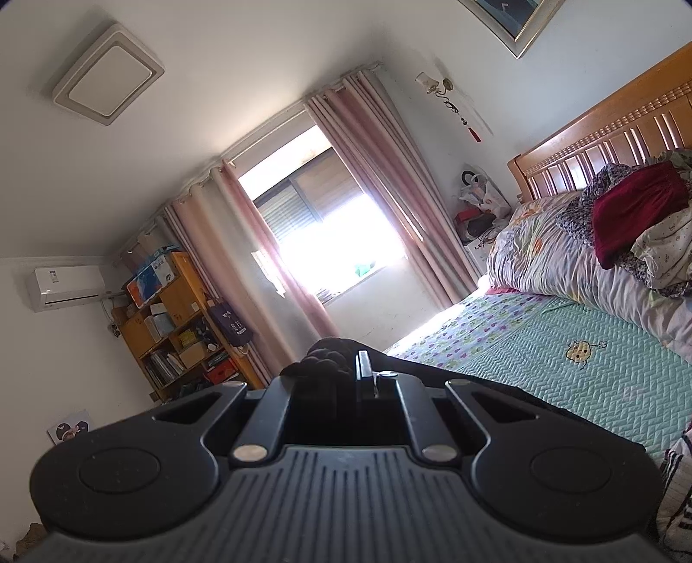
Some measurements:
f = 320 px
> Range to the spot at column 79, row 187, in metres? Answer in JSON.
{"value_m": 1.65}
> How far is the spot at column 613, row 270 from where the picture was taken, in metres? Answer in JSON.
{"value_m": 0.57}
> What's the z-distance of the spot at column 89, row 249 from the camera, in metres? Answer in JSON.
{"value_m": 2.38}
